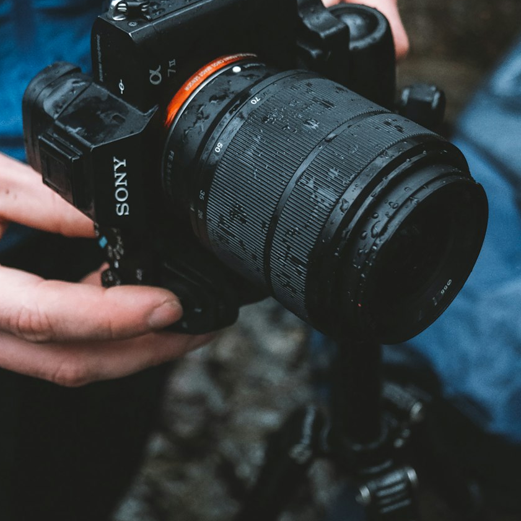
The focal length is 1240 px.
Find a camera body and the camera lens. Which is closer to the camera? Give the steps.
Camera body: at (165, 83), depth ≈ 41.6 cm
Camera lens: at (322, 196), depth ≈ 37.6 cm
Comparison: 37.6 < 41.6
Closer to the camera: camera lens
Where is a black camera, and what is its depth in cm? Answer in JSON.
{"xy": [258, 155], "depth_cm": 39.7}
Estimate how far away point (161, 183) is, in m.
0.427
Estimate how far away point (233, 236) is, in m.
0.403
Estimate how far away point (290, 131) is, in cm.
39.5
